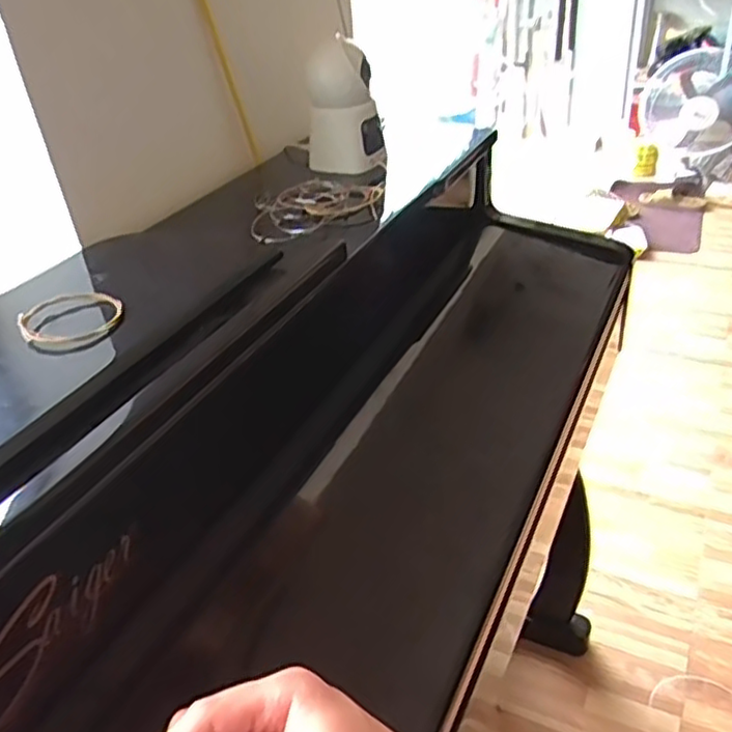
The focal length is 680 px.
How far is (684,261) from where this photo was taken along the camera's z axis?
2.180 meters

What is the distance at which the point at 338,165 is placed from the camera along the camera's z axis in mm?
730

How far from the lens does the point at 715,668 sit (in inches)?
45.55

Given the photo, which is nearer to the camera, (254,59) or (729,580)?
(254,59)

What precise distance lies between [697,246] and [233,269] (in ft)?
6.798

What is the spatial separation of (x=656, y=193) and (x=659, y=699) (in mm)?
1801

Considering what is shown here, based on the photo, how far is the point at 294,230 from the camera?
24.57 inches

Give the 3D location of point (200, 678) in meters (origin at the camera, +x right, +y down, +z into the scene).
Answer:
(-0.319, 0.603, 1.310)

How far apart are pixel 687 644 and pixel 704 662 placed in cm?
3.6

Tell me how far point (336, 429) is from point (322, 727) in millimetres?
799

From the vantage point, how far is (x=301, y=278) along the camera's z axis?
1.741ft

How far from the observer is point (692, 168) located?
2563mm

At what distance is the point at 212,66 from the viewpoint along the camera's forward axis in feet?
2.366

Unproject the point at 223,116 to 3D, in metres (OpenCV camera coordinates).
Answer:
(-0.158, -0.276, 0.752)

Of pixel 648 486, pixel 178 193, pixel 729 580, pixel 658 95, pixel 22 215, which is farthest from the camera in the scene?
pixel 658 95

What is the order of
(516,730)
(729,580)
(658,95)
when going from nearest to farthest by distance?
(516,730) → (729,580) → (658,95)

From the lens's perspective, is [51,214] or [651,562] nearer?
[51,214]

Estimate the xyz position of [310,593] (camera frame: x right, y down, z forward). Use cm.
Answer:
(-11.4, 46.7, 139.6)

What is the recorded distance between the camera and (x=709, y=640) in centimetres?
120.1

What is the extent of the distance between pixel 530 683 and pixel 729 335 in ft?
3.838

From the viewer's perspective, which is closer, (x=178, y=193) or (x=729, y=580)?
(x=178, y=193)

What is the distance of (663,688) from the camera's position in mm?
1136

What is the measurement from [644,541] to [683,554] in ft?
0.246
